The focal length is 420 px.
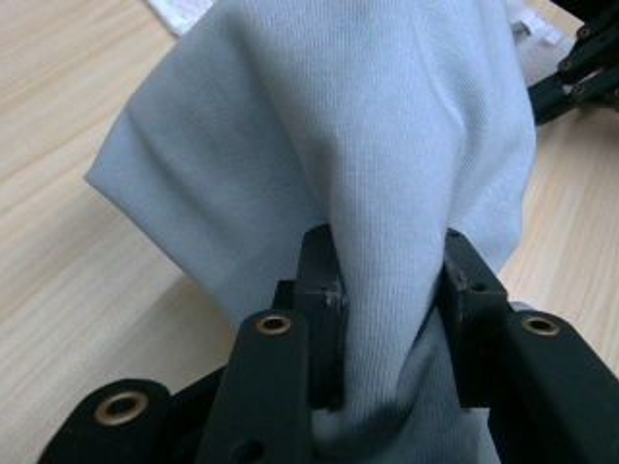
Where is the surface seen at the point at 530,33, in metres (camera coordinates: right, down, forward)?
(0.188, -0.169, 0.340)

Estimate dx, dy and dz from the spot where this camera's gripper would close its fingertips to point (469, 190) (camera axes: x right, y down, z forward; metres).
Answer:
(0.024, -0.019, -0.003)

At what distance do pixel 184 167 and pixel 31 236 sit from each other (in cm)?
12.6

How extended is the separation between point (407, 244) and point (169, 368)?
0.14 metres

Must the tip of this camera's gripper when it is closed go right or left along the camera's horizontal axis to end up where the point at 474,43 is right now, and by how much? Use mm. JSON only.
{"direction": "right", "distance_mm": 19}

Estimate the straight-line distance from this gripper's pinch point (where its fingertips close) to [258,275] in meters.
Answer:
0.04

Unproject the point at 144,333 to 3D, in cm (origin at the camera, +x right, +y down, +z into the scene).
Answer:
(-7.2, 4.5, 19.1)

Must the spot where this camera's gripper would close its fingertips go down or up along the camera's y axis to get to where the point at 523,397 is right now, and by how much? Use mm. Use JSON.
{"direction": "down", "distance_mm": 17}

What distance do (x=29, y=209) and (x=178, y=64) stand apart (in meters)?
0.14

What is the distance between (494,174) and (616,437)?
84 mm

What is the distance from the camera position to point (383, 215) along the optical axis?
81mm

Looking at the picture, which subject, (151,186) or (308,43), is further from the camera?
(151,186)

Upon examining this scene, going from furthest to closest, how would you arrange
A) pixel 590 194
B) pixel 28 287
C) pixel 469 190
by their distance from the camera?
pixel 590 194
pixel 28 287
pixel 469 190

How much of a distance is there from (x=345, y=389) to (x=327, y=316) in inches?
0.67

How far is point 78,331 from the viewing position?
0.19 metres

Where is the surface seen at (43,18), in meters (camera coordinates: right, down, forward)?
(-0.154, -0.125, 0.257)

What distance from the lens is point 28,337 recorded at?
0.18m

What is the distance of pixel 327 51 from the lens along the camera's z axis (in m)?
0.08

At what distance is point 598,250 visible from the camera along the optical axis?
10.00 inches

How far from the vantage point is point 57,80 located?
240 mm

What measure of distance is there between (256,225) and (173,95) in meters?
0.04

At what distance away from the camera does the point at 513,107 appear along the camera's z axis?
0.381 feet

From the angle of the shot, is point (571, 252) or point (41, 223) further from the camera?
point (571, 252)

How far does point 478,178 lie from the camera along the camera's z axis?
111 mm

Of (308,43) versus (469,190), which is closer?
(308,43)

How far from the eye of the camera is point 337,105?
0.08 metres

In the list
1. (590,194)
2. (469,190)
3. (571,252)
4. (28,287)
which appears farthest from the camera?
(590,194)
